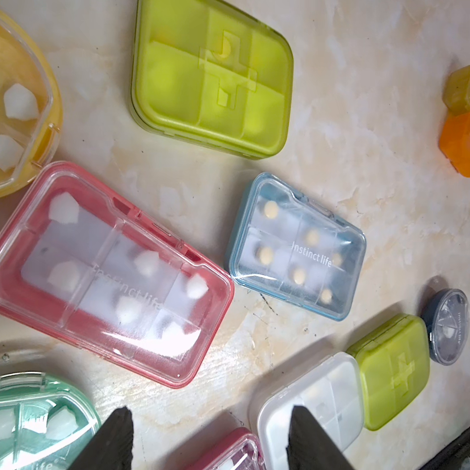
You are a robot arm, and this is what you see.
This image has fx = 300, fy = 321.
**tcp to the small orange block near (463, 142) along the approach axis, how far
Roughly is fine. Spell it out.**
Two hundred fifty millimetres.

**Distance and direction, both horizontal and vertical, from the gripper's aim to the small orange block near (463, 142)? Roughly is fine. Spell it out.**
Right: two hundred fifty-six millimetres, then up: fifty-three millimetres.

